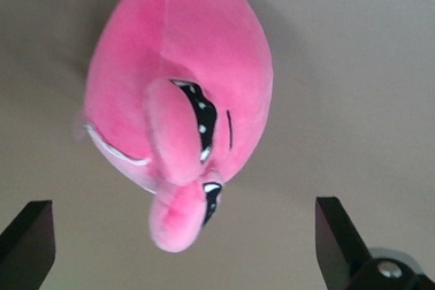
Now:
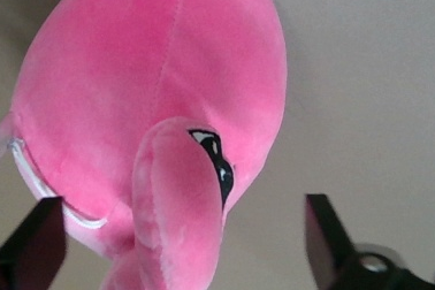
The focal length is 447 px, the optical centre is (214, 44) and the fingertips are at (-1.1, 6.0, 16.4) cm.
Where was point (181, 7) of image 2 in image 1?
[167, 14]
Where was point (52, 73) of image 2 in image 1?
[101, 76]
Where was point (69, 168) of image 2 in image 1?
[120, 131]
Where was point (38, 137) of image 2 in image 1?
[100, 118]
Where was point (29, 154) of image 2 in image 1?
[97, 130]
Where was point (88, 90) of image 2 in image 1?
[121, 79]
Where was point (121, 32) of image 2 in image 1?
[134, 39]
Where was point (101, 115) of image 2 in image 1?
[131, 92]
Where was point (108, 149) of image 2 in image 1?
[138, 112]
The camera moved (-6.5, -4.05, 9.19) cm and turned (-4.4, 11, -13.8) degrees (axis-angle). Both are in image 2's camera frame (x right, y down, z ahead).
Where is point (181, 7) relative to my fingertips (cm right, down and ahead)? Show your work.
Same point in image 1: (167, 14)
Lens distortion: small
With the camera's turn undone = (167, 14) rotated by (4.4, -11, 13.8) degrees = (91, -44)
Parallax in x = 91 - 181 = -90 px
Pixels from centre = 91 - 214 = -123 px
Depth = (focal length × move right - pixels from centre × move ahead) / parallax = (447 × (-6.5) - (-123) × 9.19) / (-90) = (-2905.5 - (-1130.37)) / (-90) = -1775.13 / (-90) = 19.7 cm
Right of the camera = (x - centre x) × depth / focal length = (181 - 214) × 19.7 / 447 = -1.5 cm
Down from the camera = (y - centre y) × depth / focal length = (7 - 44) × 19.7 / 447 = -1.6 cm
Offset = (right, down, depth) - fingertips = (-1.5, -1.6, 19.7) - (-1.1, 6.0, 16.4) = (-0.4, -7.6, 3.3) cm
Would closing now pinch that exact spot? no
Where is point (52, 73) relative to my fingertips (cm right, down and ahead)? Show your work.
Same point in image 1: (101, 76)
Lens distortion: small
With the camera's turn undone = (101, 76) rotated by (4.4, -11, 13.8) degrees = (4, 2)
Parallax in y = 2 - 73 = -71 px
Pixels from centre = 2 - 44 = -42 px
Depth = (focal length × move down - pixels from centre × move ahead) / parallax = (447 × (-4.05) - (-42) × 9.19) / (-71) = (-1810.35 - (-385.98)) / (-71) = -1424.37 / (-71) = 20.1 cm
Right of the camera = (x - centre x) × depth / focal length = (52 - 214) × 20.1 / 447 = -7.3 cm
Down from the camera = (y - centre y) × depth / focal length = (73 - 44) × 20.1 / 447 = 1.3 cm
Offset = (right, down, depth) - fingertips = (-7.3, 1.3, 20.1) - (-1.1, 6.0, 16.4) = (-6.2, -4.7, 3.7) cm
Would closing now pinch that exact spot? no
